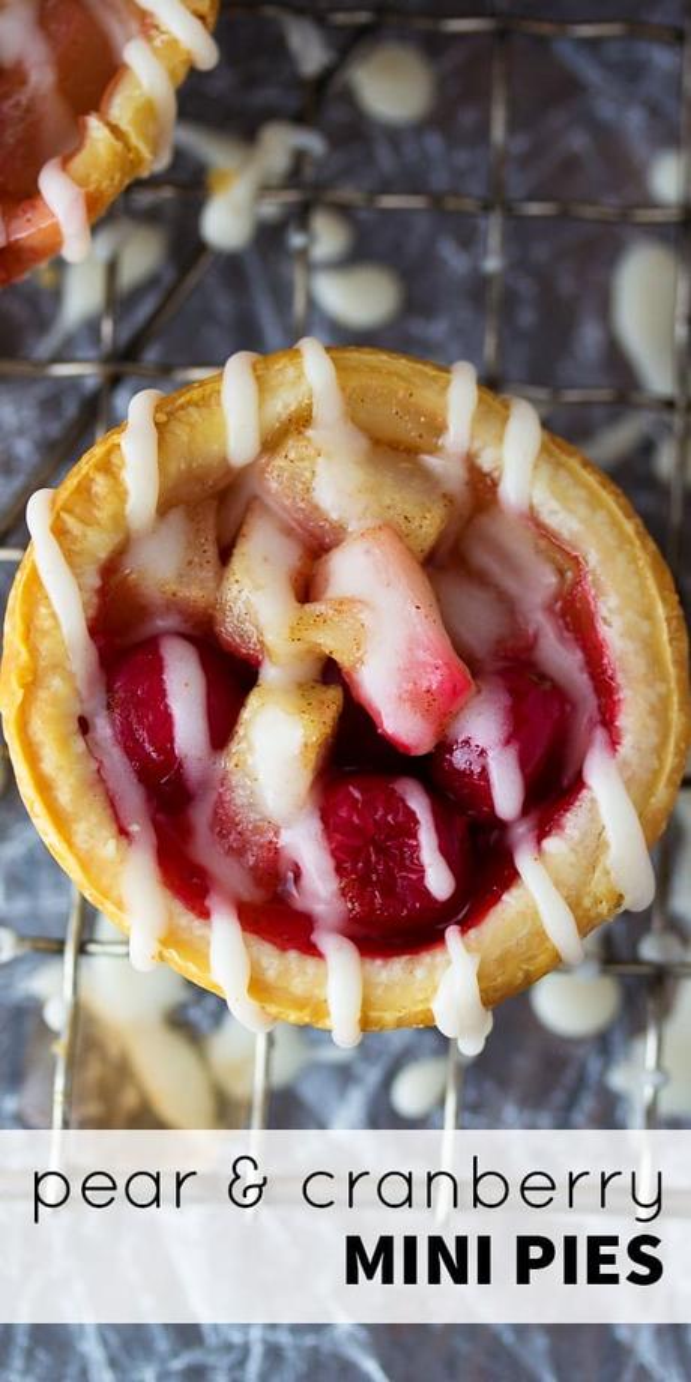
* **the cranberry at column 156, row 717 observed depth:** 25.2 cm
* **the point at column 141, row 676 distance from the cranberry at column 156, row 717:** 0.4 cm
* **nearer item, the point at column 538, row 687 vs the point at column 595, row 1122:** the point at column 538, row 687
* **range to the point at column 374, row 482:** 25.4 cm
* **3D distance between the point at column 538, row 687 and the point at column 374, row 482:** 2.5 cm
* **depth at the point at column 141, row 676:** 25.3 cm
